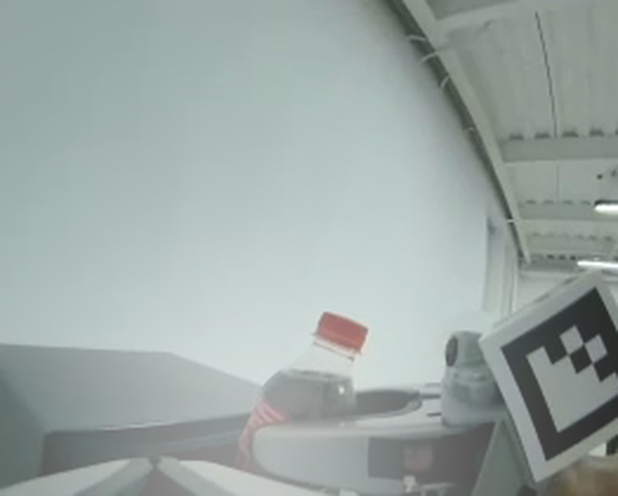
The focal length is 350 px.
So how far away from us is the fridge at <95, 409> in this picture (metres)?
From where the picture was taken, the fridge at <95, 409> is about 0.258 metres away.
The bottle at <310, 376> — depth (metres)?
Measured from the camera, the bottle at <310, 376> is 0.212 metres away.
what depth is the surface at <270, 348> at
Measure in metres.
The surface at <270, 348> appears at a camera distance of 0.955 metres.
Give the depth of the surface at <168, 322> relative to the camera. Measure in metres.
Looking through the camera, the surface at <168, 322> is about 0.679 metres away.
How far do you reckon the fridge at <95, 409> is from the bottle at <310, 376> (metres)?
Between the fridge at <95, 409> and the bottle at <310, 376>, the distance is 0.202 metres.
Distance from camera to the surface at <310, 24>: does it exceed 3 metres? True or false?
false
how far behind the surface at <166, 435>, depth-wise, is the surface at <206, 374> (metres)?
Measured from the camera, the surface at <206, 374> sits behind the surface at <166, 435> by 0.257 metres.
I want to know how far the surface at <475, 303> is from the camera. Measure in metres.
The surface at <475, 303> is at a depth of 3.329 metres.
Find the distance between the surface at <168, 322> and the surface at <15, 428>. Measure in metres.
The distance separating the surface at <168, 322> and the surface at <15, 428> is roughly 0.454 metres.
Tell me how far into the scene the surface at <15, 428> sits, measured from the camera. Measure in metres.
From where the picture was taken, the surface at <15, 428> is about 0.225 metres away.
